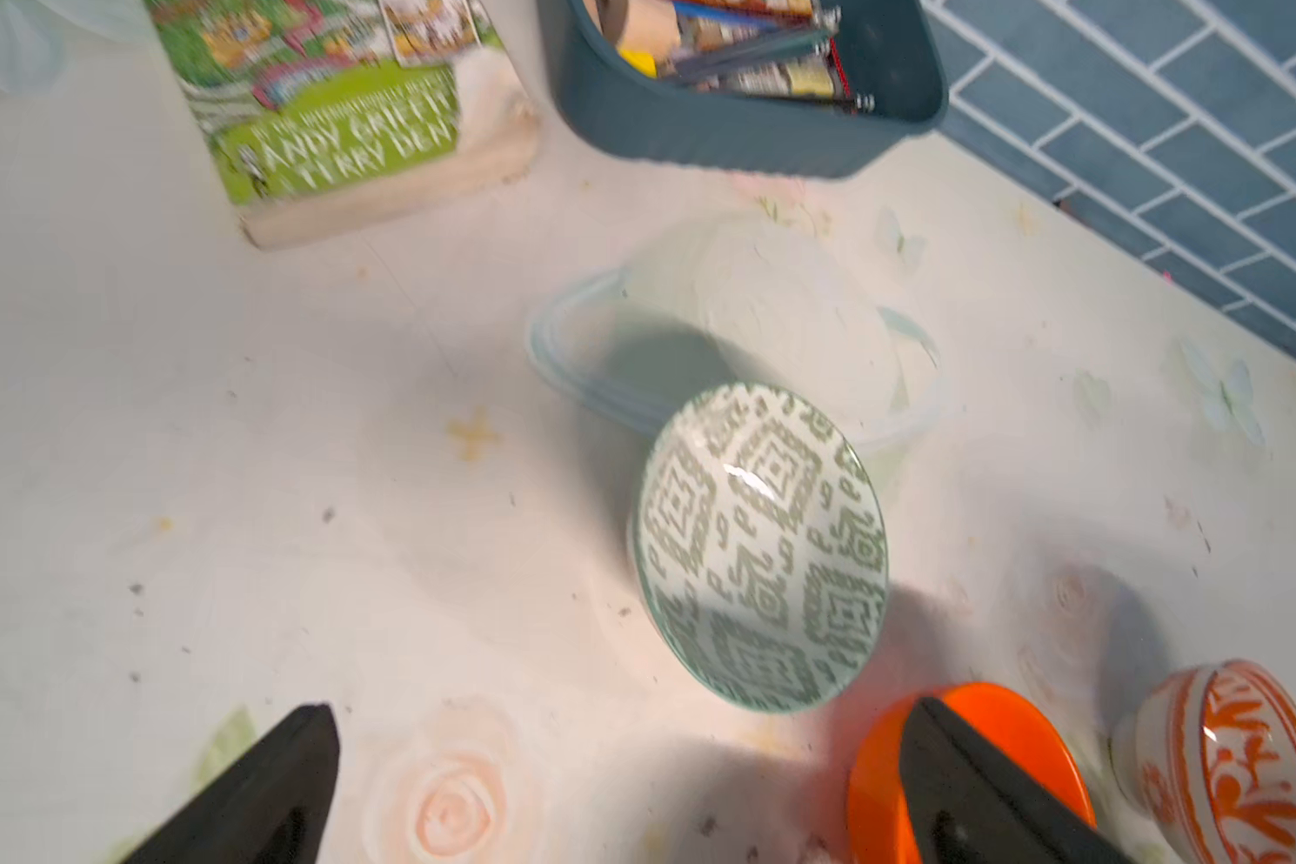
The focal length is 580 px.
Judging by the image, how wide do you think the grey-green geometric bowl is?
4.4 inches
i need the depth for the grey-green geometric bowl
10.8 inches
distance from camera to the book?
9.6 inches
